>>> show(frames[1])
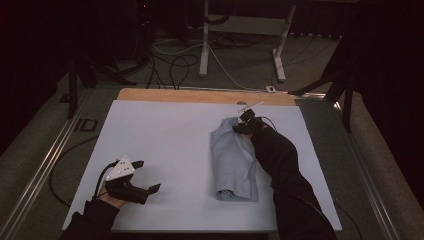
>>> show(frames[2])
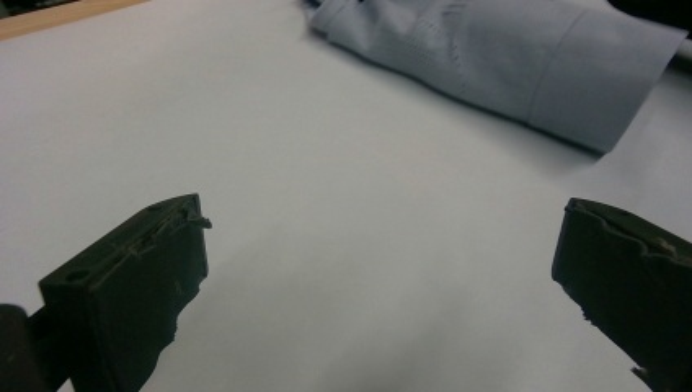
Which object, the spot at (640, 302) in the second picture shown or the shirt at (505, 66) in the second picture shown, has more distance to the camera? The shirt at (505, 66) in the second picture shown.
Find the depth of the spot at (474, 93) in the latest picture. About 25.8 centimetres.
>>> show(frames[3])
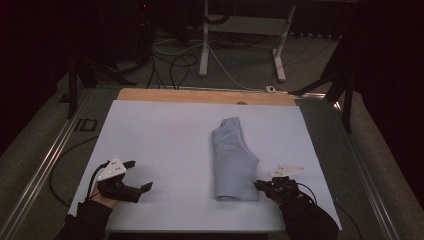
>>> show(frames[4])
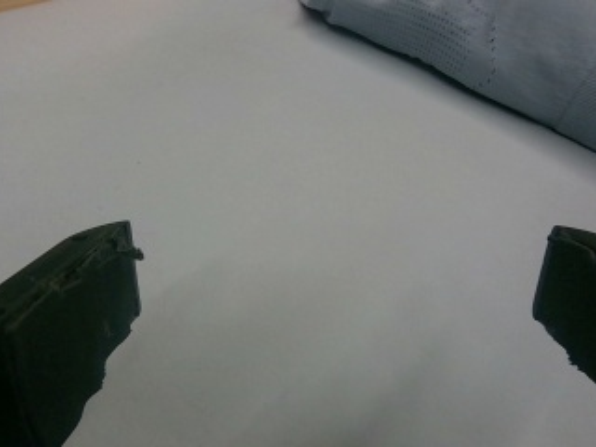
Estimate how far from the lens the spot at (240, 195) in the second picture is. About 20.0 centimetres.
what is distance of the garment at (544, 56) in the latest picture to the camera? About 23.8 centimetres.
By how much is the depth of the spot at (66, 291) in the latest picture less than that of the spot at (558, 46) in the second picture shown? 16.0 centimetres.
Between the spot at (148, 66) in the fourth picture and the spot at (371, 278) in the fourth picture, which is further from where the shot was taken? The spot at (148, 66) in the fourth picture.
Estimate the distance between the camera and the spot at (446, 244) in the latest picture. About 19.0 centimetres.
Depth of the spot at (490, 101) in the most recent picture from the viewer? About 27.2 centimetres.
